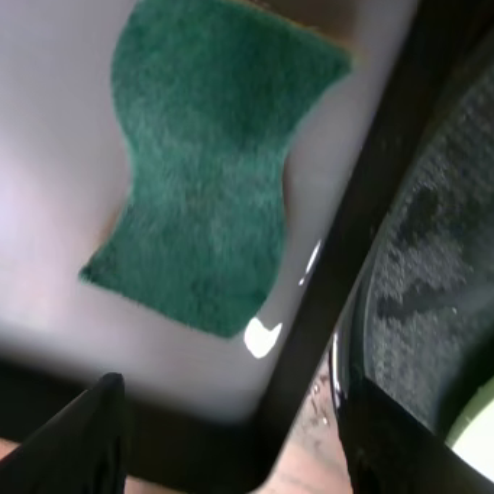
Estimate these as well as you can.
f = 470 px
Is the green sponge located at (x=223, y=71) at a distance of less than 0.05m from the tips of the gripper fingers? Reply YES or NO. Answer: NO.
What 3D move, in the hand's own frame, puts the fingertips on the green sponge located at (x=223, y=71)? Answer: Left 0.003m, up 0.053m, forward 0.079m.
